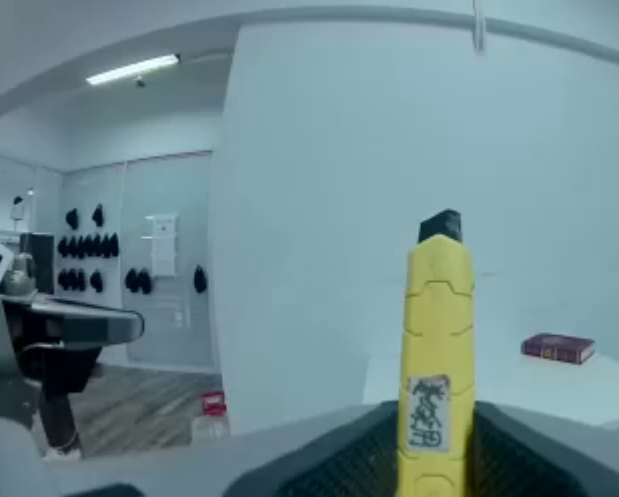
What depth would a depth sensor at the camera report for the yellow utility knife? Don't guess: give "skip" if it isn't shown.
Answer:
Estimated at 9.1 cm.
Please compute the straight-line distance between the point at column 535, row 331 and the point at column 295, row 409.
Answer:
It comes to 98.7 cm.
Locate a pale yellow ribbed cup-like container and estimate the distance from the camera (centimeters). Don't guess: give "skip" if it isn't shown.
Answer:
skip
At what distance from the camera does the point at column 379, row 207 appear?
Answer:
It's roughly 108.1 cm from the lens.
